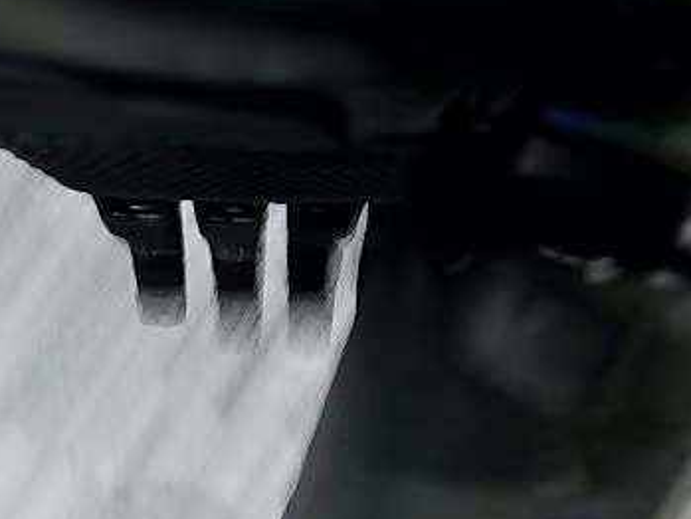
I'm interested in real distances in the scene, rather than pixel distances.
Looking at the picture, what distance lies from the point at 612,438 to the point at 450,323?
0.082 metres

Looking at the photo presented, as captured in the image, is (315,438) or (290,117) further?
(315,438)

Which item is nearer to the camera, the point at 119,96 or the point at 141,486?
the point at 119,96

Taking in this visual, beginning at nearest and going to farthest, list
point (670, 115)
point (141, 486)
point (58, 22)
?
point (58, 22), point (670, 115), point (141, 486)

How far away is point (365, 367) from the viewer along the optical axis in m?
0.150

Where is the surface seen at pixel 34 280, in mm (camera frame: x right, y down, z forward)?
(-329, 21, 607)

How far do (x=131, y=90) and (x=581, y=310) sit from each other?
0.404 feet

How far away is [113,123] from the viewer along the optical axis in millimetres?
61

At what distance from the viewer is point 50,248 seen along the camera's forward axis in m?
0.620

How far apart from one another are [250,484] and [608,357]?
466 millimetres

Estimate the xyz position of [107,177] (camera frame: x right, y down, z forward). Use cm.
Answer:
(-2.7, -0.9, 6.7)

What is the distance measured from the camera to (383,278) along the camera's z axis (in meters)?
0.189

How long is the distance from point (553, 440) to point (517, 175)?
71 millimetres

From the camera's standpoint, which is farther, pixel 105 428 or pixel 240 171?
pixel 105 428

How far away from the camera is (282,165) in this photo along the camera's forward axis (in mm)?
67

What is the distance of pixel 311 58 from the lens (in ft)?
0.192

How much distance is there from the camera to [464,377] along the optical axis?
0.139 metres

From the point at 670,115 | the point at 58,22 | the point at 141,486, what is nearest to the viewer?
the point at 58,22

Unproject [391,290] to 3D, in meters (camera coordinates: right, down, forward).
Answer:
(0.014, 0.010, 0.188)

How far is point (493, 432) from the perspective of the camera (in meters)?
0.146

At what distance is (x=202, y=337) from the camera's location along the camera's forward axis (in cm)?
60.0

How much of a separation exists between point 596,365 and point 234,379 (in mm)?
473

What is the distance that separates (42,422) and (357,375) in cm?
53.4
